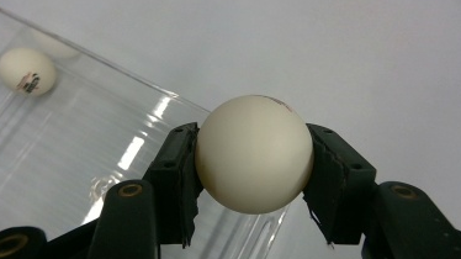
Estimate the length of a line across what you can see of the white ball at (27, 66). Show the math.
True size ≈ 3.7 cm
Endpoints: (19, 92), (33, 50)
Apparent size = sqrt((33 - 19)^2 + (92 - 50)^2) = 44 px
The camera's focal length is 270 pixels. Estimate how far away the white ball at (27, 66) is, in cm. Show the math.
Distance = focal length * true size / apparent size = 270 * 3.7 / 44 = 22.7 cm
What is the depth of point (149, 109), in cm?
24.8
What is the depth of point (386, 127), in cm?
25.1
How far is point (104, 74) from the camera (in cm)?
25.5
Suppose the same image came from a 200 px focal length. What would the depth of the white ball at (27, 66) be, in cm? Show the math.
Distance = focal length * true size / apparent size = 200 * 3.7 / 44 = 16.8 cm
